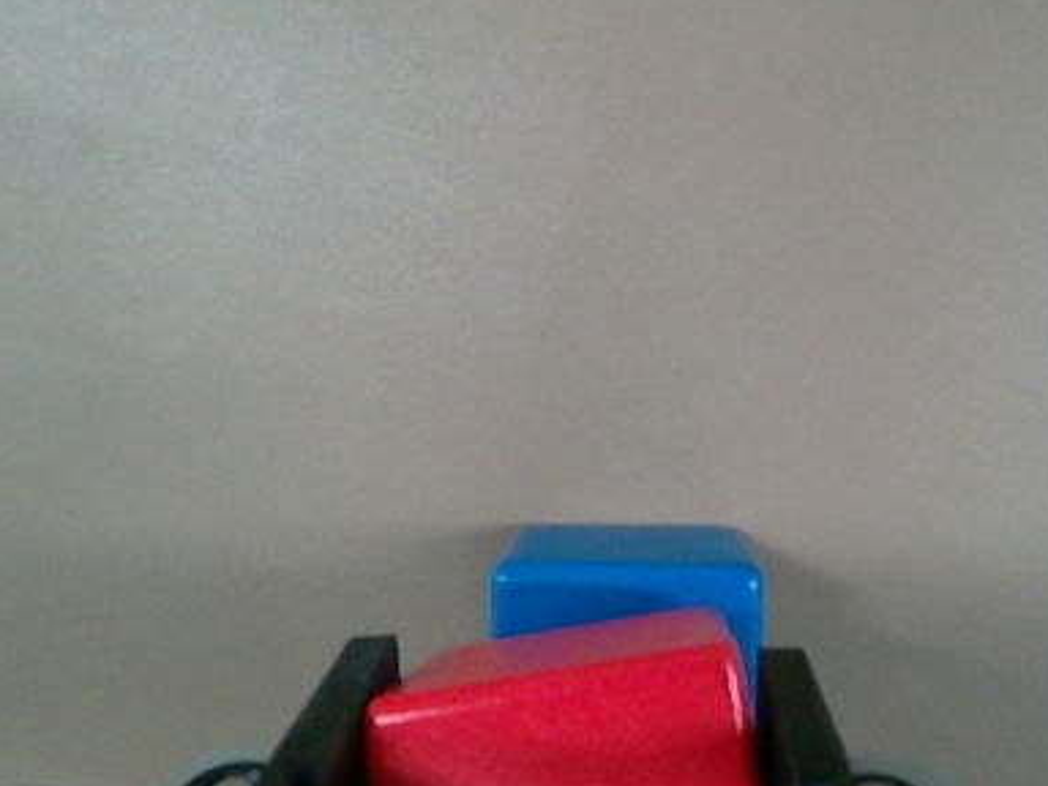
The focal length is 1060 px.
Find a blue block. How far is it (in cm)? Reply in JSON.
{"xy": [569, 574], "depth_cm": 19.2}
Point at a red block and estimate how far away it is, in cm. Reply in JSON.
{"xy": [560, 776], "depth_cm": 13.6}
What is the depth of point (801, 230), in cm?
24.0
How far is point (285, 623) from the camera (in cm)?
23.5
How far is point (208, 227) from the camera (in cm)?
23.8
